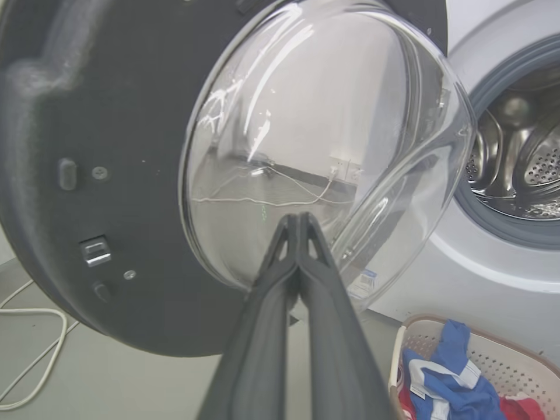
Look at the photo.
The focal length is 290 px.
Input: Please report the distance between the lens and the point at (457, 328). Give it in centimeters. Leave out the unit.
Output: 50.2
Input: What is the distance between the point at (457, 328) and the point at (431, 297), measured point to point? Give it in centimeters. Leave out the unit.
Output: 9.0
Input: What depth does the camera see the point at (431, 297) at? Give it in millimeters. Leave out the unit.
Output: 586
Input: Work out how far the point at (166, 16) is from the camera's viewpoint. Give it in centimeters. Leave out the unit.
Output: 13.7
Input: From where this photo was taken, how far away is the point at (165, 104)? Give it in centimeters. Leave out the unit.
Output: 14.9
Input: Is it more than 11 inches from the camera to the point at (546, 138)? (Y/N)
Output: Y
